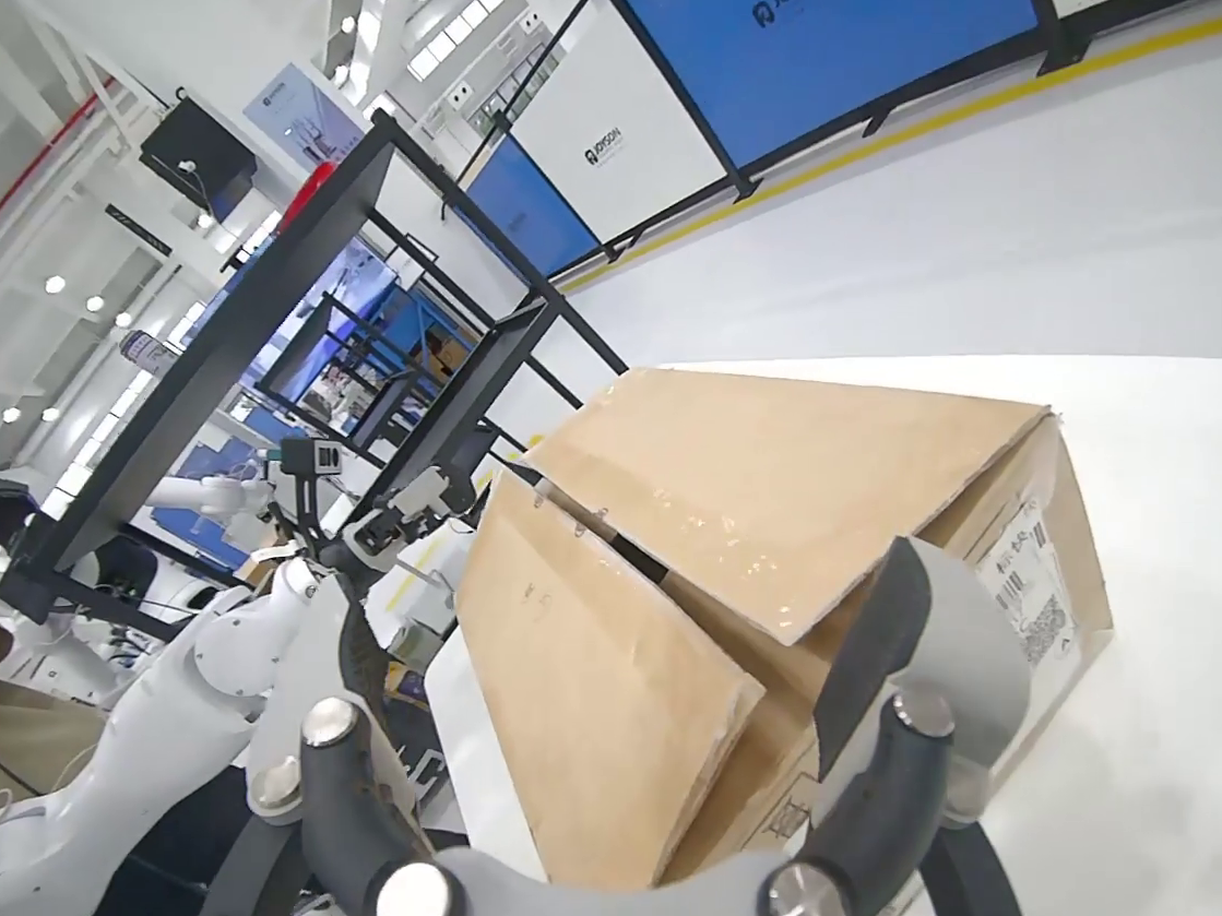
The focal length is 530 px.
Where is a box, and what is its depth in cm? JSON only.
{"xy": [649, 715], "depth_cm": 18.1}
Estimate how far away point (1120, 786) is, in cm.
21.7
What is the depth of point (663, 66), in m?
2.46
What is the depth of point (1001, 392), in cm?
36.8
